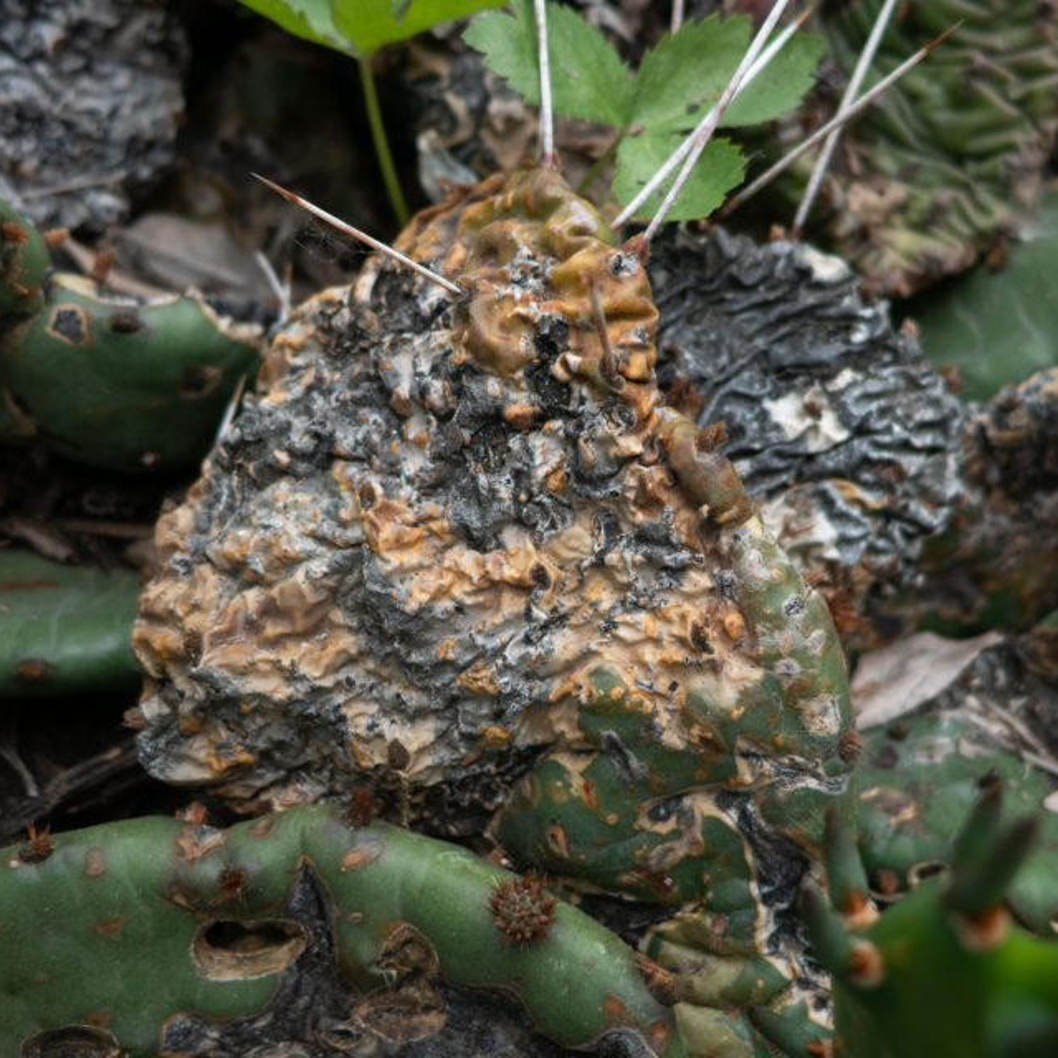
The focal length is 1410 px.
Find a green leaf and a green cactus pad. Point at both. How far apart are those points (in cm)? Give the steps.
Green leaf: pixel (711, 71), depth ~ 17.3 cm
Green cactus pad: pixel (100, 379), depth ~ 18.0 cm
Offset in the image plane ~ 8.6 cm
Depth offset = 18.0 - 17.3 = 0.7 cm
Total distance = sqrt(offset in the image plane**2 + depth offset**2) = sqrt(8.6**2 + 0.7**2) = 8.6 cm
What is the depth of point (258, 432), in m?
0.171
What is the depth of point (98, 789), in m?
0.183
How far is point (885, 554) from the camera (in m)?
0.188
